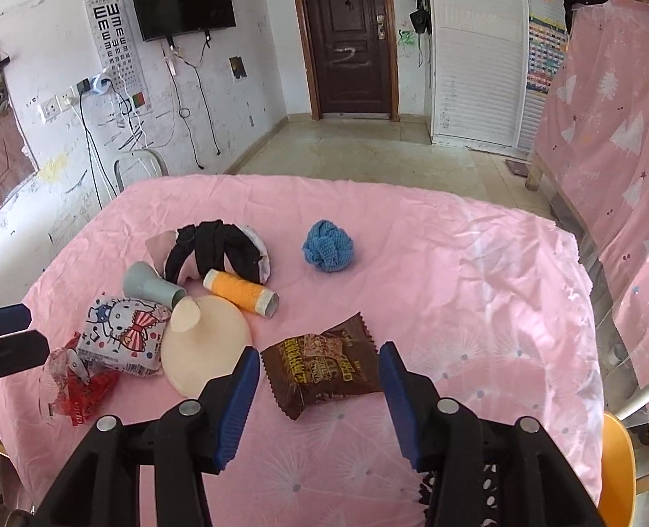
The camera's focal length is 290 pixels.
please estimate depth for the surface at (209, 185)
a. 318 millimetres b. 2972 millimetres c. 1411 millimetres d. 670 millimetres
a

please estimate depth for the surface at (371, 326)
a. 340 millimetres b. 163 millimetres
b

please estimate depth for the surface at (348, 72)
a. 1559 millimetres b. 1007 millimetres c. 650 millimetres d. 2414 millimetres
d

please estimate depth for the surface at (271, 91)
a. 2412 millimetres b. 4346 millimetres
a

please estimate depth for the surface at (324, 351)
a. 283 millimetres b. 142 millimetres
b

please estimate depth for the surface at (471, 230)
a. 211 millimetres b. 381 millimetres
a

